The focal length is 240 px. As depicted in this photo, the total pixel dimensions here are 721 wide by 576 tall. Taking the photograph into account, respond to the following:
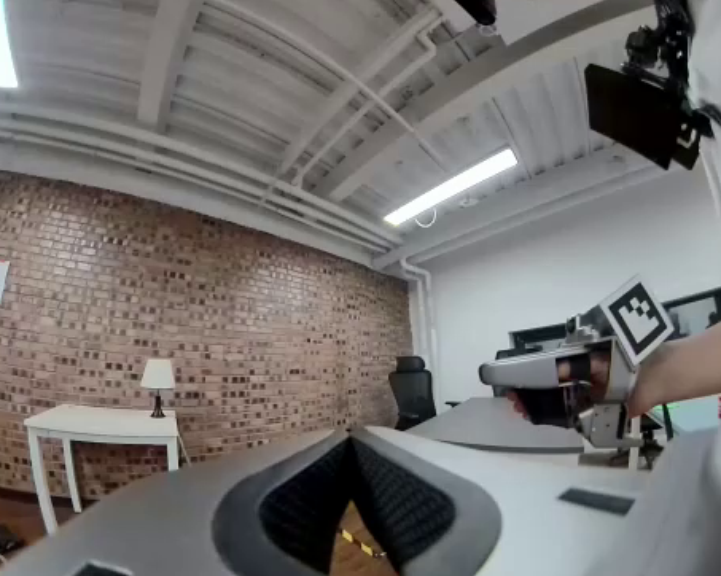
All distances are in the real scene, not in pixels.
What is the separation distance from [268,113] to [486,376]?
211.3cm

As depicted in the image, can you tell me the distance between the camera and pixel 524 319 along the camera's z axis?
244.9 cm

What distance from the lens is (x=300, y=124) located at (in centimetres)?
168.8

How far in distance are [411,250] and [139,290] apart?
8.673ft

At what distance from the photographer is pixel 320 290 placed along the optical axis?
2.444 metres

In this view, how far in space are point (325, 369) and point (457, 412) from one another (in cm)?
129.3

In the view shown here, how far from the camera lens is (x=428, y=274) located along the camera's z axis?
120.82 inches

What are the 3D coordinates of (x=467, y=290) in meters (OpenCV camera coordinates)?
(1.347, 0.016, 2.944)

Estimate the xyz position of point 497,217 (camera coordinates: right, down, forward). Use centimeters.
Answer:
(134.2, -70.7, 220.2)

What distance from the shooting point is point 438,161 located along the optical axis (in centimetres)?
209.6

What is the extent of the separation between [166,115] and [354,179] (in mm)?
1564

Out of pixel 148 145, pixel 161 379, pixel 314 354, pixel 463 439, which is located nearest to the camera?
pixel 463 439

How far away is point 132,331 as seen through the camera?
119.0cm

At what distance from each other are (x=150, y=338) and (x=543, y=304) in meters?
3.624

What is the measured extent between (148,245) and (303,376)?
168.6 centimetres

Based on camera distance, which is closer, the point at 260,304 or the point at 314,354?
the point at 260,304

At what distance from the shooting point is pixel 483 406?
149.6 centimetres

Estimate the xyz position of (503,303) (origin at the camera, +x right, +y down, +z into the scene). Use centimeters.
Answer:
(167.7, 15.2, 262.6)

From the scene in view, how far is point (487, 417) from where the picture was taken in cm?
118.5

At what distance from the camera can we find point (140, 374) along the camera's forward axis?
1.156 metres

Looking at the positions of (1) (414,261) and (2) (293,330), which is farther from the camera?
(1) (414,261)

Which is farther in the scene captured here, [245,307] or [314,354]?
[314,354]

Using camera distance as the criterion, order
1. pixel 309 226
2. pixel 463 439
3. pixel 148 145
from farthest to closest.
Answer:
pixel 309 226
pixel 148 145
pixel 463 439
